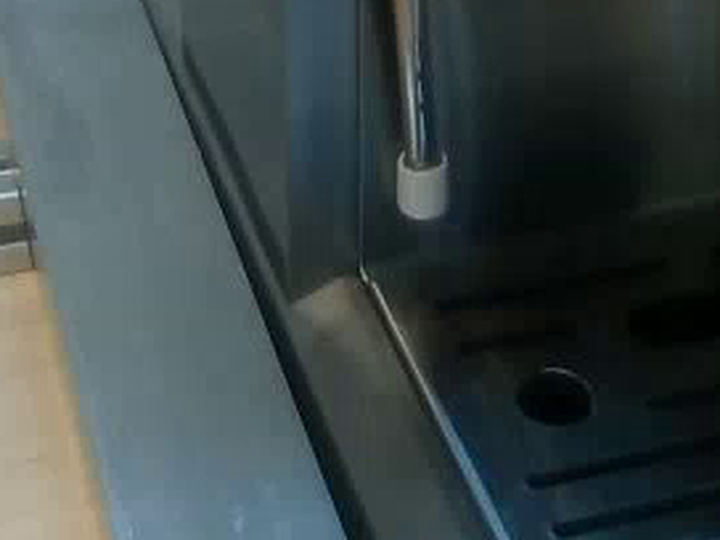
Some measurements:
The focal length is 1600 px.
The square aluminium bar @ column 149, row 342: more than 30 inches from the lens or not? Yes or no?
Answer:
No
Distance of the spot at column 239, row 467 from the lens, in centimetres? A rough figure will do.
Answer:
38 centimetres
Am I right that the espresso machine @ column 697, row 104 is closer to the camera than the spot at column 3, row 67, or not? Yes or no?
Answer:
Yes
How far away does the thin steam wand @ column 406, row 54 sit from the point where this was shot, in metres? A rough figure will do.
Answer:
0.38 metres
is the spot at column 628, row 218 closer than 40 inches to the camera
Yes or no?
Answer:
Yes
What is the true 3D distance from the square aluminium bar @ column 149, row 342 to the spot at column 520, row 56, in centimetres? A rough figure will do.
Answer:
12 centimetres
